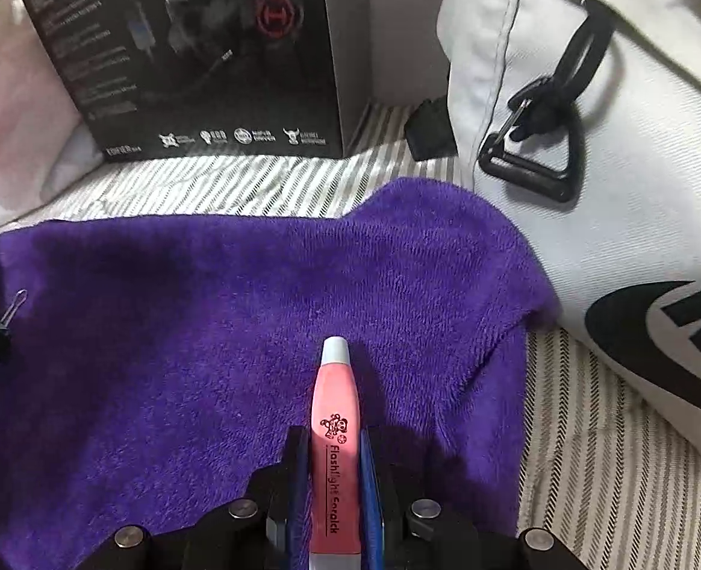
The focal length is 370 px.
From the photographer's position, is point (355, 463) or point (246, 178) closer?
point (355, 463)

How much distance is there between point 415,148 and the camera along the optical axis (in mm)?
224

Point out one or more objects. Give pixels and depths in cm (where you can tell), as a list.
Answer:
- towel [183,367]: 14.2 cm
- grey Nike bag [657,204]
- pink flashlight pen [335,433]: 11.0 cm

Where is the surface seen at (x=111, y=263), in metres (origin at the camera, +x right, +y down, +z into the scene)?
(-0.122, -0.016, 0.163)

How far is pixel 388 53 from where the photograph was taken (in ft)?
0.779

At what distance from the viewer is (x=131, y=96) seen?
0.200 meters

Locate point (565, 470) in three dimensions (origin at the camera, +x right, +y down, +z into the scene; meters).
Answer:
(0.085, 0.068, 0.112)

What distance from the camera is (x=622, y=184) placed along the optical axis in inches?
3.30

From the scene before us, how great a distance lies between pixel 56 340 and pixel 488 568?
21.9 cm

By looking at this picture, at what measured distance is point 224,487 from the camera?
0.371ft

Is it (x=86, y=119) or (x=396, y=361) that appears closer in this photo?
(x=396, y=361)

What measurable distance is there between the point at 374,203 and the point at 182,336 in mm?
100

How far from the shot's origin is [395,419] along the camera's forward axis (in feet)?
0.405

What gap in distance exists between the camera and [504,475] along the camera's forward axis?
8.6 centimetres

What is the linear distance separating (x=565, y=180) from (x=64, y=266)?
0.242 m

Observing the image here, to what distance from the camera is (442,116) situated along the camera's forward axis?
0.692 ft

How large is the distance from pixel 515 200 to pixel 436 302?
4.7 cm
